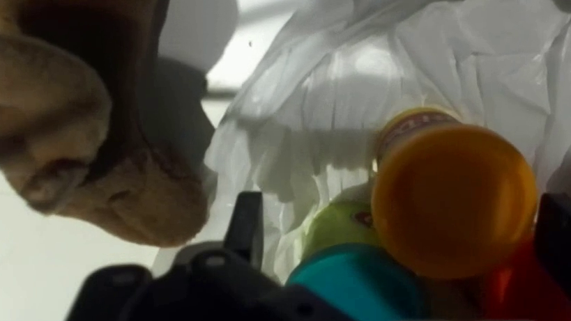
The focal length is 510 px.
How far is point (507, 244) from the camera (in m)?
0.154
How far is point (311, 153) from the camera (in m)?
0.204
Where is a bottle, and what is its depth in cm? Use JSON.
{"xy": [453, 194], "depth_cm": 15.4}
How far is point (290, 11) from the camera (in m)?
0.195
